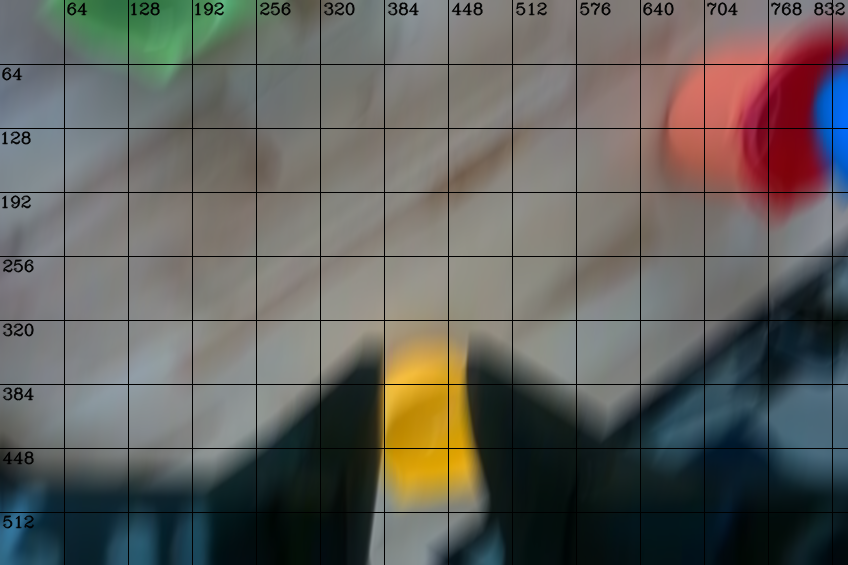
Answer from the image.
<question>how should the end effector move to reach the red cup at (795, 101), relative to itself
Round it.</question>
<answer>Right 19 centimeters, then up 6 centimeters, then forward 16 centimeters.</answer>
